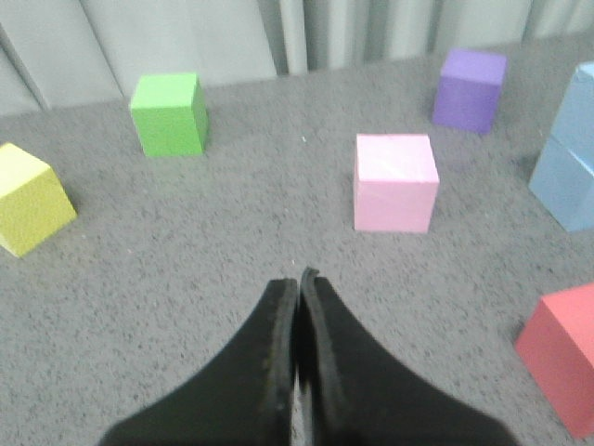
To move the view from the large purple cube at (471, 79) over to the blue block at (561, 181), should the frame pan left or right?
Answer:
right
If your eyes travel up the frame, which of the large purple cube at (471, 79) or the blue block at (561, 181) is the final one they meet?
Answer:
the large purple cube
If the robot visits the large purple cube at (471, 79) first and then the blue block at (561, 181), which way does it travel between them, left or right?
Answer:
right
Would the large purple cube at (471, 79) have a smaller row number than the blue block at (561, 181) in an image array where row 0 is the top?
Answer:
yes
